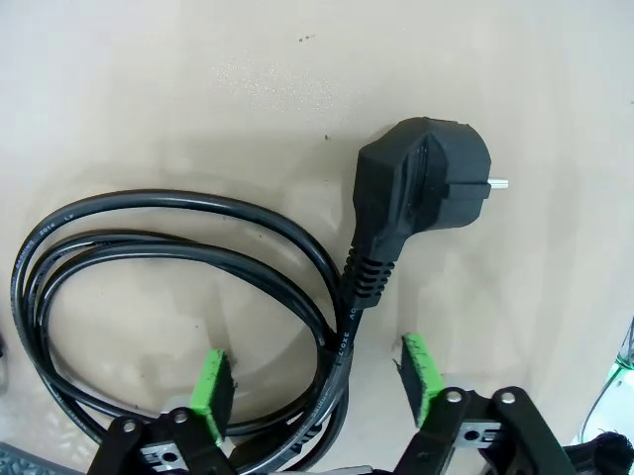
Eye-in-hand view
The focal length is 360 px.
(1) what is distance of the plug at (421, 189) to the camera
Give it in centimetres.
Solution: 10.6 centimetres
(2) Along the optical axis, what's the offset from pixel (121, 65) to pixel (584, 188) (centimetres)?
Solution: 3.0 centimetres
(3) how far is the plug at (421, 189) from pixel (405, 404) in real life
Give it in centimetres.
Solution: 12.2 centimetres
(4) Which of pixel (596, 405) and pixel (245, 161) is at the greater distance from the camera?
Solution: Pixel (596, 405)
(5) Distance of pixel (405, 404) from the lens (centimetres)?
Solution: 17.2 centimetres
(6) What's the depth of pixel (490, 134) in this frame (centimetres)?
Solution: 13.1 centimetres
